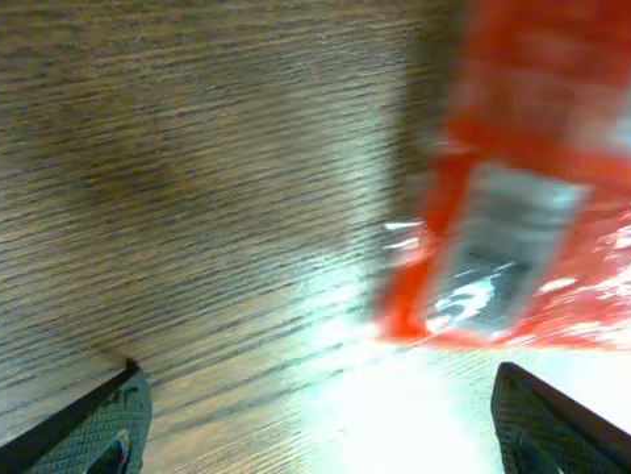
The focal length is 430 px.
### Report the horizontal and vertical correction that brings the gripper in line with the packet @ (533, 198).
59 mm right, 30 mm up.

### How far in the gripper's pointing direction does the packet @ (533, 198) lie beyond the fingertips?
Approx. 40 mm.

